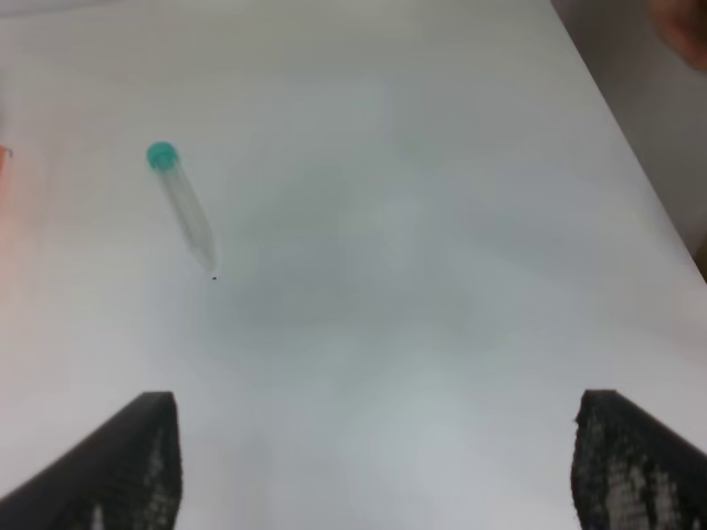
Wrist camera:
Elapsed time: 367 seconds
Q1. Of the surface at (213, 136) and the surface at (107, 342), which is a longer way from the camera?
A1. The surface at (213, 136).

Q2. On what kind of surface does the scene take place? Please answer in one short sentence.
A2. The scene takes place on a smooth, whitish surface.

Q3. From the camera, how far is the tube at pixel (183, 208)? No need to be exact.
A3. 483 mm.

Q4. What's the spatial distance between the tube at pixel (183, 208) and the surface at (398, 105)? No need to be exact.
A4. 189 mm.

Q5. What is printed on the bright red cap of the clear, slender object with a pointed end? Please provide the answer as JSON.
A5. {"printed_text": null, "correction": "The cap is green rather than red, and no print is visible on it."}

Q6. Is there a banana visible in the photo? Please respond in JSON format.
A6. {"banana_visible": false}

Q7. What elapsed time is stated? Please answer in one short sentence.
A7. The stated elapsed time is 367 seconds.

